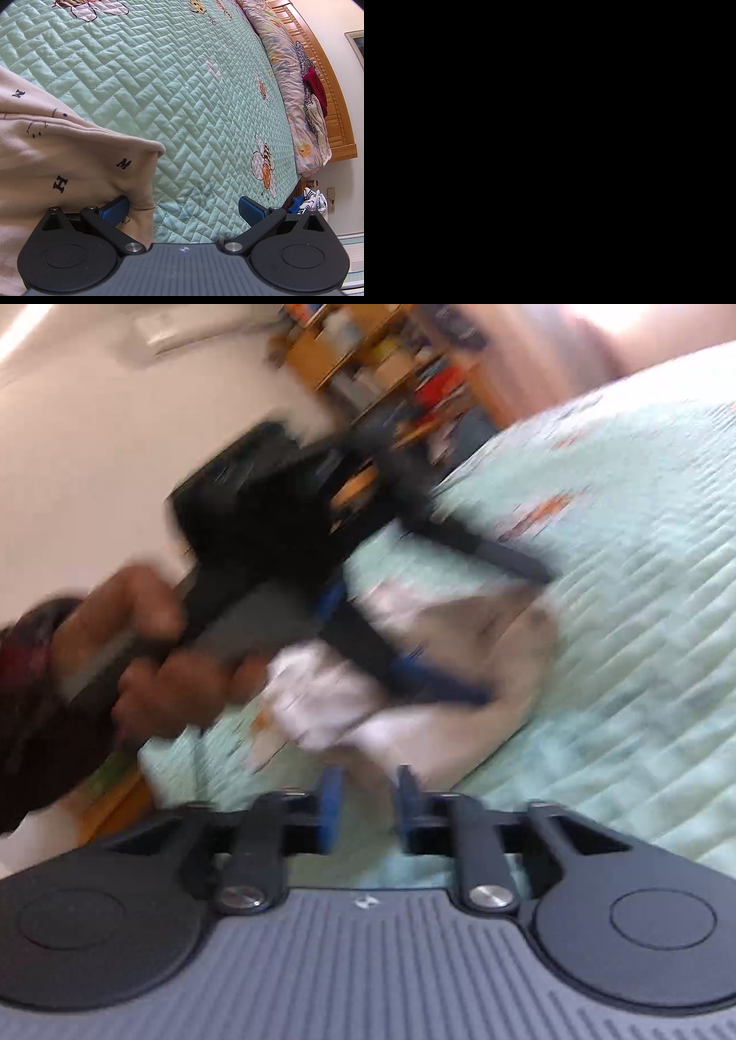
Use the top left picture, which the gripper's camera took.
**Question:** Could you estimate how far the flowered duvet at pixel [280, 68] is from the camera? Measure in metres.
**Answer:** 0.796 metres

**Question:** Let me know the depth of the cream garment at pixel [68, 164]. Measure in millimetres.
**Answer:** 88 millimetres

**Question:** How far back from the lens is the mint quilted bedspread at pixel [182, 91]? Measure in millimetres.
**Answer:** 207 millimetres

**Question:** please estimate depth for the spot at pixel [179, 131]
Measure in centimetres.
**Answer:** 19.3 centimetres

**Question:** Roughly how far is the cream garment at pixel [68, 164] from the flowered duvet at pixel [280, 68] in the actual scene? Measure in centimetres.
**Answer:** 109.3 centimetres

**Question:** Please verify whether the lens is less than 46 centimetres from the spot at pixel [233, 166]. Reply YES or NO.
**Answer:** YES

